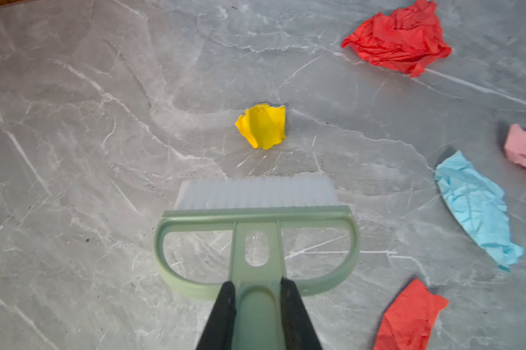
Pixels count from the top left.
[request] Moving the light blue scrap at (472, 195) away from the photo's centre by pulling: which side is the puller on, right or left?
[reply] Right
[request] If the robot grabbed the light blue scrap at (472, 195) when it meant to grab the yellow paper scrap at (260, 124), did it err to the left or right?
[reply] Right
